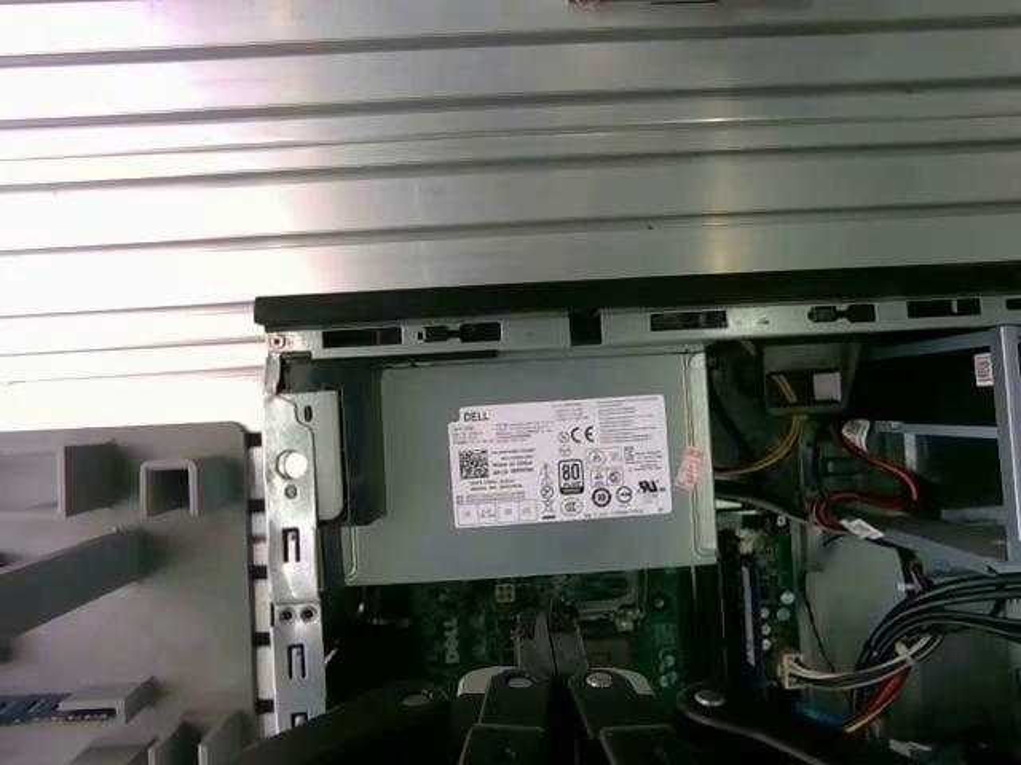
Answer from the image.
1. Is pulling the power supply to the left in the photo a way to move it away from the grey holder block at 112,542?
no
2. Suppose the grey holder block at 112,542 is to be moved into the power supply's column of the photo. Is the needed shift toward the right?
yes
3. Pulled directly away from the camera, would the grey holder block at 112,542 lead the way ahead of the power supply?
yes
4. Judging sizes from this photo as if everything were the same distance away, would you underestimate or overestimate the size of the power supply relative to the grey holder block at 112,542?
overestimate
